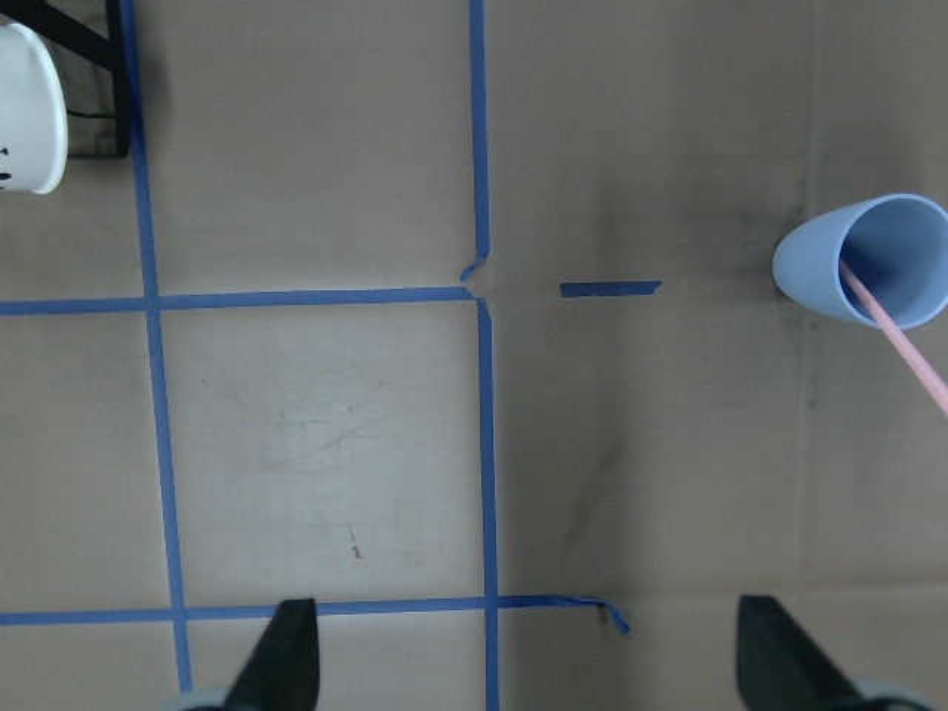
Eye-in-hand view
[request] Tell me how to nudge the arm so it's aiming right at the cup seen at (x=868, y=264).
[reply] 25.7 cm to the right; 8.9 cm up
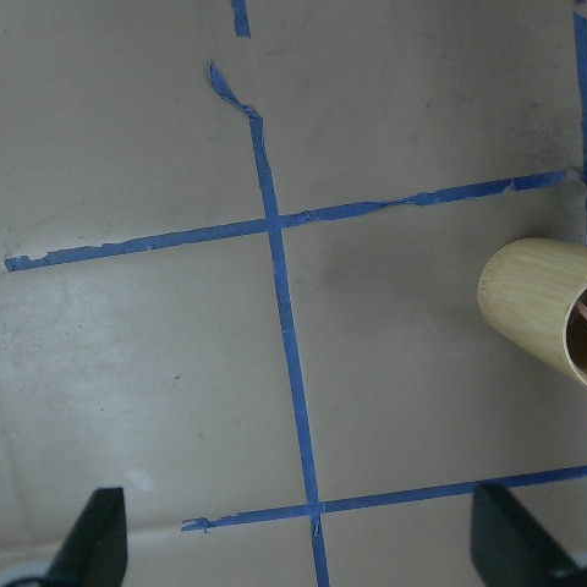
[request] Tell me how to nudge the arm so it's aiming right at the wooden cup seen at (x=544, y=307).
[reply] 15.8 cm to the right; 3.4 cm up
